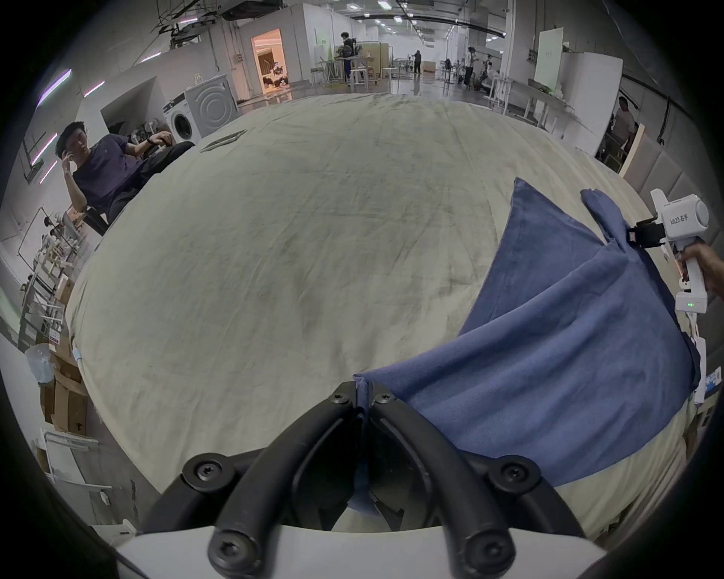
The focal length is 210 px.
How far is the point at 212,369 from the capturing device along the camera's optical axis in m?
0.131

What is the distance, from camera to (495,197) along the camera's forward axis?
215 mm

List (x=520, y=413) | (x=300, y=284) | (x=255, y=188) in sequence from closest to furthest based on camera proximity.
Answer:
(x=520, y=413) < (x=300, y=284) < (x=255, y=188)

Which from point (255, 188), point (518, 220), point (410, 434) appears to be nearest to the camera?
point (410, 434)

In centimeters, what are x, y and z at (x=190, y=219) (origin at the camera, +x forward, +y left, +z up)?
(23.4, 24.6, 10.2)

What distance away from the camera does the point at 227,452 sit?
0.100 m

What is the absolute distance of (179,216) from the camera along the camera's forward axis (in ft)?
0.804

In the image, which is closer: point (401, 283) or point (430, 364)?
point (430, 364)

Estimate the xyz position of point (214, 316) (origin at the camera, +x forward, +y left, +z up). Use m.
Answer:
(0.154, 0.125, -0.022)

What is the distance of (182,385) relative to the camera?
0.403 ft

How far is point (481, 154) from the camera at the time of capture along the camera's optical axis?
28.1cm

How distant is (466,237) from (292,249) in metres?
0.161

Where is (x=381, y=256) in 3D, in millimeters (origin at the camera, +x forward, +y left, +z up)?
(174, -16, 28)

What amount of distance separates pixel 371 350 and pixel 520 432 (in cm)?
11.7

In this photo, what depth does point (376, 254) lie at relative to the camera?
0.576ft

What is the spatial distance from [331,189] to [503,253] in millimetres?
194

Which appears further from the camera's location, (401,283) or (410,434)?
(401,283)

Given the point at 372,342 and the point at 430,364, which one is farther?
the point at 372,342

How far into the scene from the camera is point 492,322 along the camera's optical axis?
12.5 centimetres

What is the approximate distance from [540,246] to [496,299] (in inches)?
3.98

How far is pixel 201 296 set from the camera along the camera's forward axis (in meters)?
0.165

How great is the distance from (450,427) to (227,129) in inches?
36.92

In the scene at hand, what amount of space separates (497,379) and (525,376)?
0.074 ft
